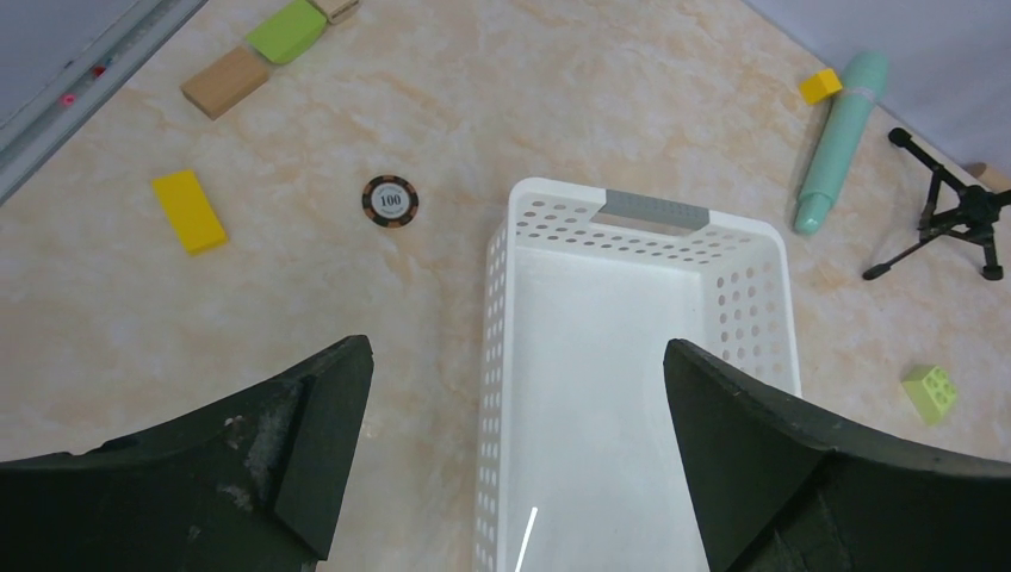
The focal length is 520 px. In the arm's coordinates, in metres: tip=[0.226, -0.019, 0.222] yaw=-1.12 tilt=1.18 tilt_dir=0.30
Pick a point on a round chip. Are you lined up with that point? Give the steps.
Round chip: at (388, 196)
Going straight down, the gripper lands at: (408, 400)
Gap right in the picture: about -0.024 m
Gap up in the picture: about 0.141 m
Picture right, in the arm's axes = (cos(yaw), sin(yaw)) = (cos(-1.12), sin(-1.12)) = (0.436, -0.900)
Picture up, in the arm's axes = (-sin(yaw), cos(yaw)) = (0.900, 0.436)
Move = gap right * picture right + gap up * picture up = -0.024 * (0.436, -0.900) + 0.141 * (0.900, 0.436) = (0.116, 0.083) m
New position = tip + move = (0.226, -0.019) + (0.116, 0.083) = (0.342, 0.064) m
Length of the move = sqrt(0.116^2 + 0.083^2) = 0.143 m
Lined up (within 0.02 m)? 0.143 >= 0.02, so no
